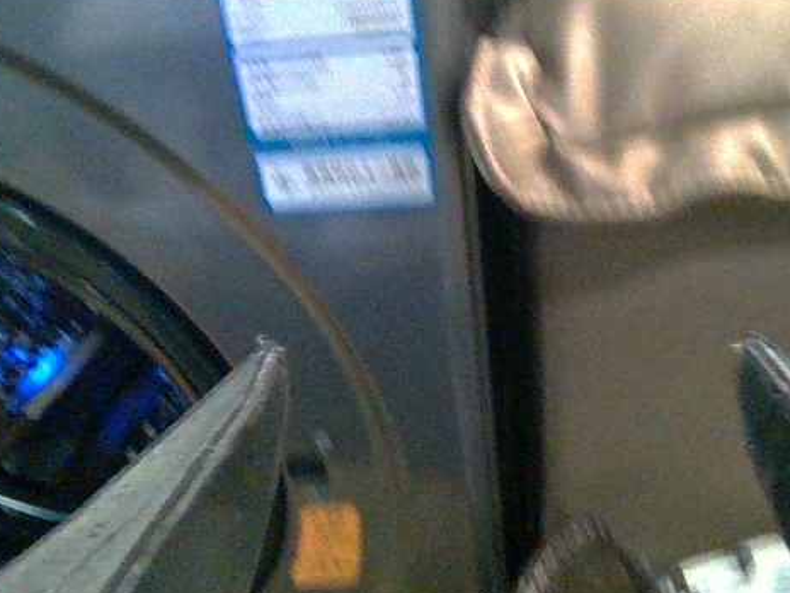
Input: For the orange-yellow sticker @ (329, 527), give the up-or-down offset from the gripper's boresight in the wrist image. Use a full sentence.
Output: In the gripper's frame, the orange-yellow sticker @ (329, 527)'s up/down displacement from the approach line is 248 millimeters down.
Input: Tell me whether the jaws would still fall short of the orange-yellow sticker @ (329, 527) once pushed 240 millimeters along their axis. (yes/no)
Output: no
Input: How should I move, left or right, to get my gripper in line with the orange-yellow sticker @ (329, 527)? Use a full sentence.
Output: The orange-yellow sticker @ (329, 527) is positioned to the gripper's left.
